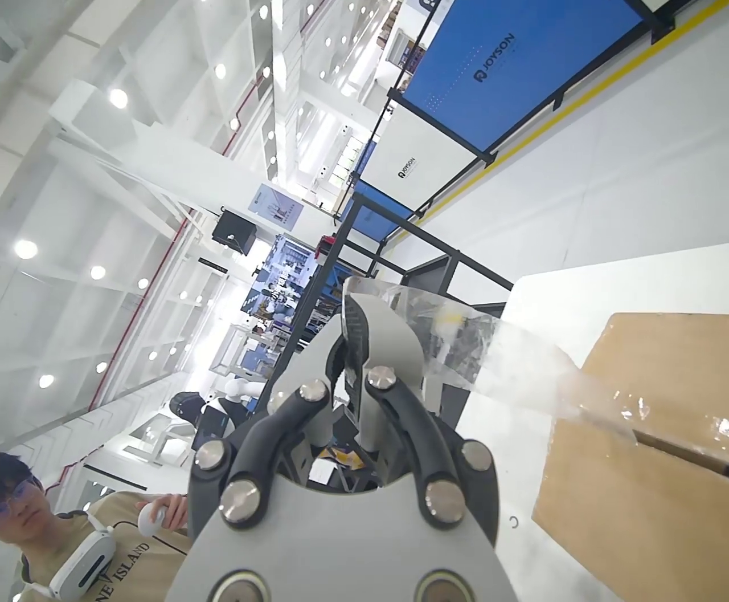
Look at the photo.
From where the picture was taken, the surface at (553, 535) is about 0.25m away.
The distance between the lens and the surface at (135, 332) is 4.39m.
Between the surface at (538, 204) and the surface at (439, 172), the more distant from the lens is the surface at (439, 172).
